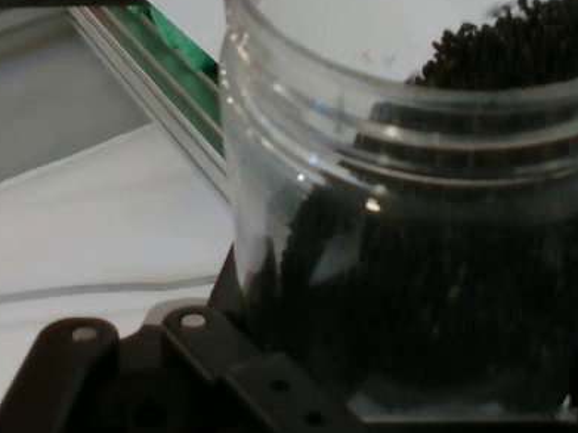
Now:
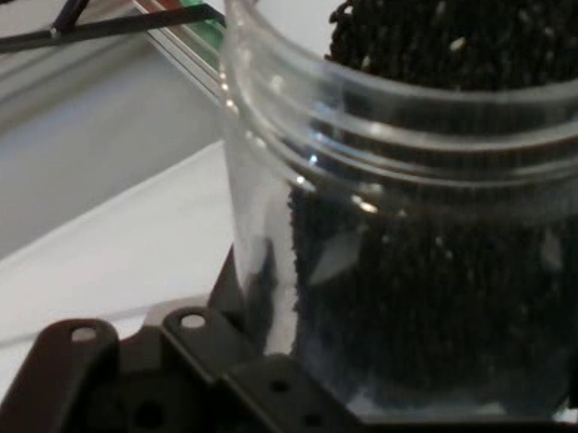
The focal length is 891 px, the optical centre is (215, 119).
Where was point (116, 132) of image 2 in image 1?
[22, 108]
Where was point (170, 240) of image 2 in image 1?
[63, 224]
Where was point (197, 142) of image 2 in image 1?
[105, 129]
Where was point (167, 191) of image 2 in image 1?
[67, 174]
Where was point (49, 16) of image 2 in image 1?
out of view
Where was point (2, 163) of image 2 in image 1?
out of view
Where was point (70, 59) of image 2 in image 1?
out of view
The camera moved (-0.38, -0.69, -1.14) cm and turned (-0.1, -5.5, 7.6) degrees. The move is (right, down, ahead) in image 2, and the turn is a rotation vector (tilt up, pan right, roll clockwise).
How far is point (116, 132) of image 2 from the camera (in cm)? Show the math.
Same point in image 1: (22, 108)
Lens distortion: small
With the camera's turn undone = (22, 108) rotated by (0.1, 5.5, -7.6) degrees = (110, 126)
Shift in x = 110 − 116 = -6 px, too small to triangulate
Depth by eye ≈ 100.8 cm
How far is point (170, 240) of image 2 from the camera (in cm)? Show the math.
Same point in image 1: (63, 224)
Lens distortion: small
With the camera's turn undone = (63, 224) rotated by (0.1, 5.5, -7.6) degrees = (165, 235)
Shift in x = 165 − 170 = -5 px, too small to triangulate
Depth by eye ≈ 85.1 cm
